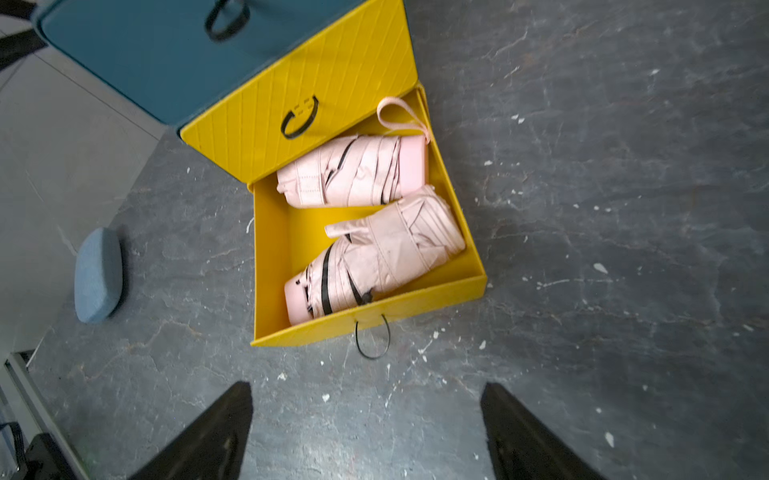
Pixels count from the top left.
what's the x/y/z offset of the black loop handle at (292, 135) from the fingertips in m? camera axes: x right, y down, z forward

(-0.058, -0.123, 0.104)

